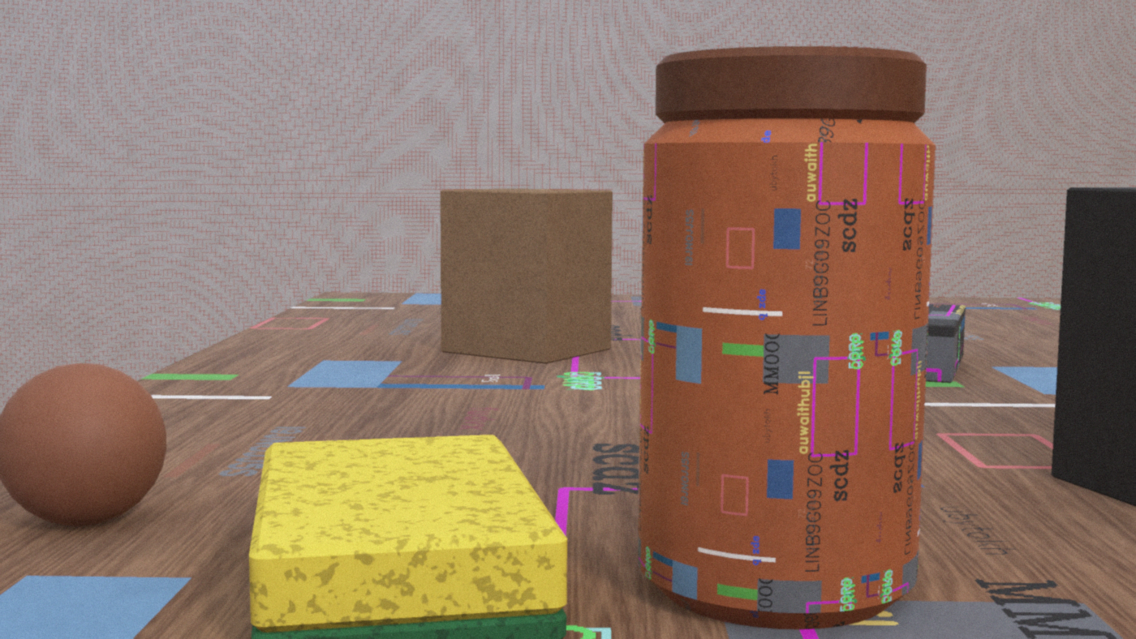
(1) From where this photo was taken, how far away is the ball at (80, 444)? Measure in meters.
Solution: The camera is 0.335 m from the ball at (80, 444).
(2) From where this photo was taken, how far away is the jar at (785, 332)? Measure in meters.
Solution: The camera is 0.266 m from the jar at (785, 332).
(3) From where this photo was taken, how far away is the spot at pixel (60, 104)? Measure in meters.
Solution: The camera is 3.348 m from the spot at pixel (60, 104).
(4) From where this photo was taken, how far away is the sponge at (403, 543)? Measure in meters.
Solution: The camera is 0.262 m from the sponge at (403, 543).
